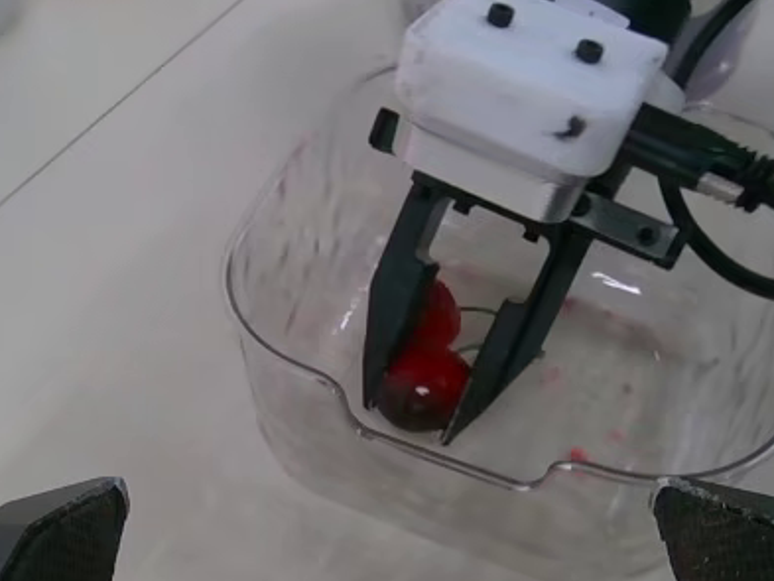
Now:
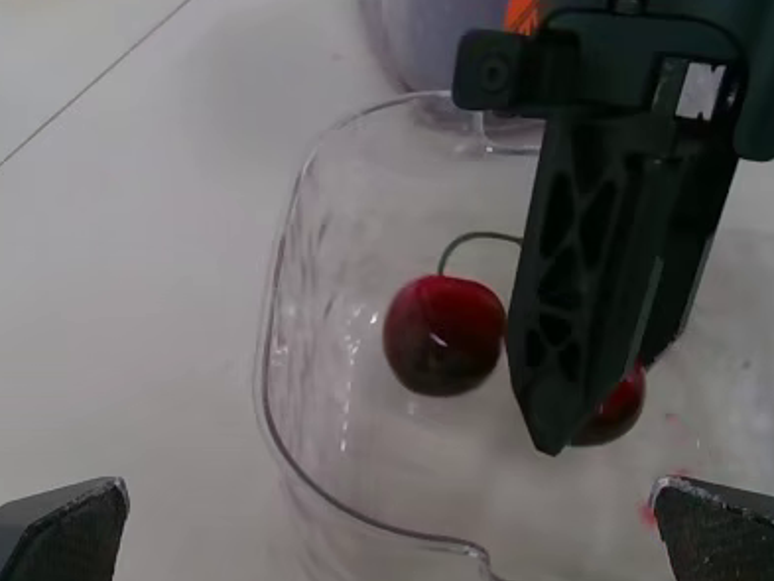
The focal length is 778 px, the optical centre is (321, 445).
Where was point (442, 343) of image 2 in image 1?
moved
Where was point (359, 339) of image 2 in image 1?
hidden
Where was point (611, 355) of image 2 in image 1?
moved
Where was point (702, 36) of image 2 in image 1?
moved
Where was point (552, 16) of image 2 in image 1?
moved
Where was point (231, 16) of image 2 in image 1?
[280, 15]
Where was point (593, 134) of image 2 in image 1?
moved
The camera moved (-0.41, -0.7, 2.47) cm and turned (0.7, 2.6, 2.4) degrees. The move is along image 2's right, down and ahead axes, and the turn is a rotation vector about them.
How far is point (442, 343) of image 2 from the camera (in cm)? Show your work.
In image 1: it moved, so can't triangulate
Estimated depth ≈ 23.8 cm
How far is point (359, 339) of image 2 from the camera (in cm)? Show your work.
In image 1: hidden, so can't triangulate
Estimated depth ≈ 26.5 cm
